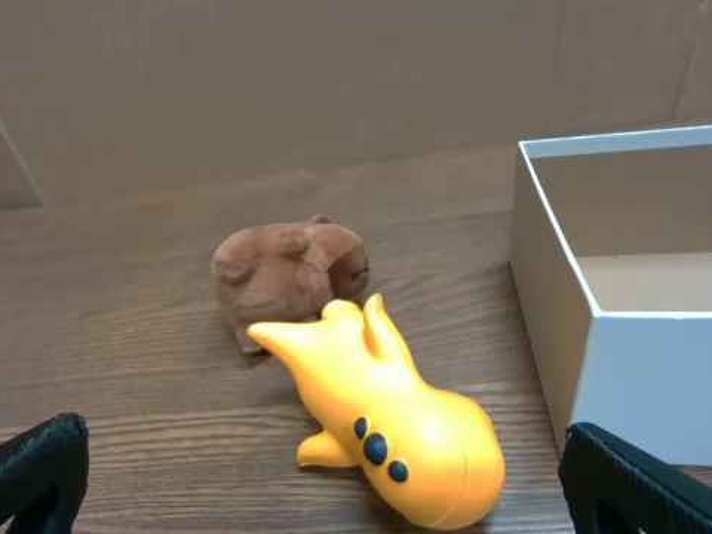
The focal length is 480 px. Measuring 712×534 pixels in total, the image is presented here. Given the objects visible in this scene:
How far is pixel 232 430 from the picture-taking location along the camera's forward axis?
0.293 m

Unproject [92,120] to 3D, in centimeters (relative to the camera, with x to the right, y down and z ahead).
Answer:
(-32.4, -18.0, 57.3)

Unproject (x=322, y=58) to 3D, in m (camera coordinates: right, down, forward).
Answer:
(-0.038, -0.234, 0.539)

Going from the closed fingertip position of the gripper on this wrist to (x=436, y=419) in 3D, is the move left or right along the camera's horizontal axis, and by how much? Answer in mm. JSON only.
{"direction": "right", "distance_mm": 41}

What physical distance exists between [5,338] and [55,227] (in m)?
0.219

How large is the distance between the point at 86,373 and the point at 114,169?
0.351 metres

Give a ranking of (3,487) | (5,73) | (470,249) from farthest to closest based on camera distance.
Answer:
(5,73) > (470,249) > (3,487)

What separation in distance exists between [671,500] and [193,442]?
0.272 meters

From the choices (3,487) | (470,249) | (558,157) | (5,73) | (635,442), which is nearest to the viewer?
(3,487)

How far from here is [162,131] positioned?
1.909ft

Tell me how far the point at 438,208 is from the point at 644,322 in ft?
1.001

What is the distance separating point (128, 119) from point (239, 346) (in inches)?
14.75

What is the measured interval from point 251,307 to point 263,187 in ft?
0.972

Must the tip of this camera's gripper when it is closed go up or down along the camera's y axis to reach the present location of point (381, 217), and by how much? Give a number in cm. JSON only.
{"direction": "up", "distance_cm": 8.3}

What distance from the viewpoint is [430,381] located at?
30.7 centimetres

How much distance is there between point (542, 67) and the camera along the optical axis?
552 millimetres

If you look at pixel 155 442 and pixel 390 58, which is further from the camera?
pixel 390 58

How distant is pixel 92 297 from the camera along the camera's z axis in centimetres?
43.5

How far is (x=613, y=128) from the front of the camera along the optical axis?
593mm

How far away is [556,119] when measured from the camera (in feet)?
1.929

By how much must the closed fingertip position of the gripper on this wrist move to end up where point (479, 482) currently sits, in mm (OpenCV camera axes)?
(57, 55, 107)

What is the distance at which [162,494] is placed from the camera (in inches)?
10.30

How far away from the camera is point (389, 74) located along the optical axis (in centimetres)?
55.1

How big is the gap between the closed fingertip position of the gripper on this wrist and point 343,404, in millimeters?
146

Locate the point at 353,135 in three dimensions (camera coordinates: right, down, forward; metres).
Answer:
(-0.004, -0.161, 0.592)

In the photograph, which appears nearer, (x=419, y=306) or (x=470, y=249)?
(x=419, y=306)

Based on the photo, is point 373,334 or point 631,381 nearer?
point 631,381
